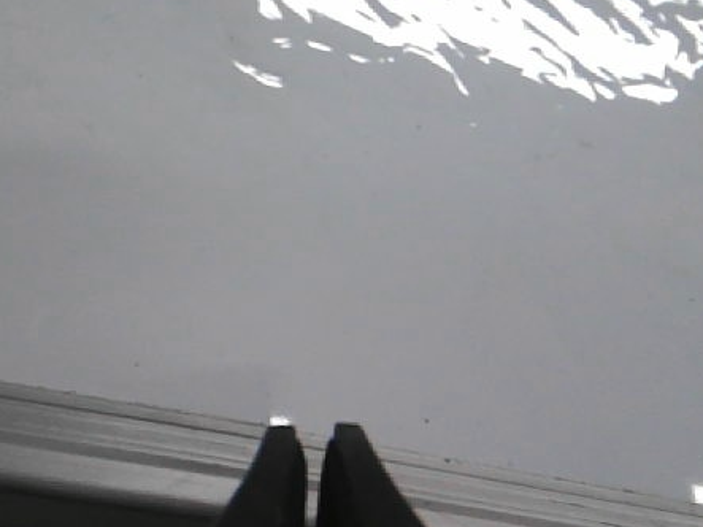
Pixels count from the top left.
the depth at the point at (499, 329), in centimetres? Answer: approx. 18.9 centimetres
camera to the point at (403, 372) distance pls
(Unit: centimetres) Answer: approx. 18.3 centimetres
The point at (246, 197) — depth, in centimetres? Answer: approx. 17.8 centimetres
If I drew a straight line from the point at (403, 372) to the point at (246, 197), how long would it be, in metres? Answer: approx. 0.055 metres
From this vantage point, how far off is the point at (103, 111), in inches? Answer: approx. 6.8 inches
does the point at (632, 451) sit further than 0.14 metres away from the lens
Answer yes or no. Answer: yes
